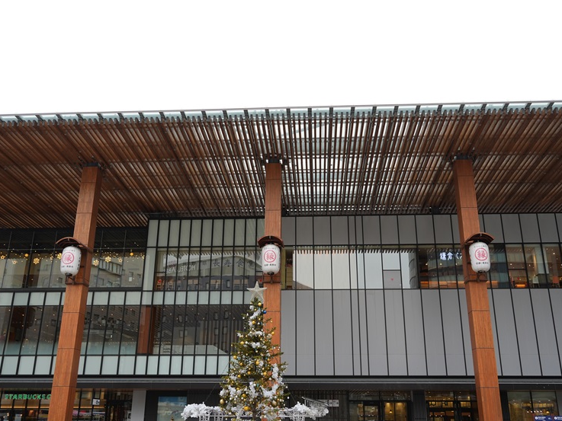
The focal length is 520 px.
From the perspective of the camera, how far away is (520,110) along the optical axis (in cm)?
1623

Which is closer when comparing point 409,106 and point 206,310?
point 409,106

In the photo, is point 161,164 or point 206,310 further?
point 206,310

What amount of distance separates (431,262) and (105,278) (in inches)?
616

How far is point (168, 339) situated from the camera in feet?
78.3

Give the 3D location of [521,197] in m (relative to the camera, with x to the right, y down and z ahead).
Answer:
(10.61, -0.57, 23.13)

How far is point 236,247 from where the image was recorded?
25.3 m

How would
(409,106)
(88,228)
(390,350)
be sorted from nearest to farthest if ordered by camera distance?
(409,106) → (88,228) → (390,350)

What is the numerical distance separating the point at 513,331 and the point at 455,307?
103 inches

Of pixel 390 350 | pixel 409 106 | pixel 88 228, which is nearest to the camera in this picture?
pixel 409 106

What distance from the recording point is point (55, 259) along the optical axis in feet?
87.7

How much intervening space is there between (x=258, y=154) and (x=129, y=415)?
13955 mm

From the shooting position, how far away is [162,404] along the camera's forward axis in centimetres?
2400

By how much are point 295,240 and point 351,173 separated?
207 inches

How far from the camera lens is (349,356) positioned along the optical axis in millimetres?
23001

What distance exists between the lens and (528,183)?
21.8 m

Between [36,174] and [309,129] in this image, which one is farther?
[36,174]

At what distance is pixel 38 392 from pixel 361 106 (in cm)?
2053

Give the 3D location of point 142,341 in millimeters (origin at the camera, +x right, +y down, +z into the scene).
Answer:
(-6293, 5980, 23970)

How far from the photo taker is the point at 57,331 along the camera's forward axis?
81.8 ft

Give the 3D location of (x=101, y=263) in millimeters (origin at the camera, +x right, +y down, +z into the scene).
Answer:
(-8928, 2659, 26202)

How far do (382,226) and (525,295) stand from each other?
7.02 meters

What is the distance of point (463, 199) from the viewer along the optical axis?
19076 mm
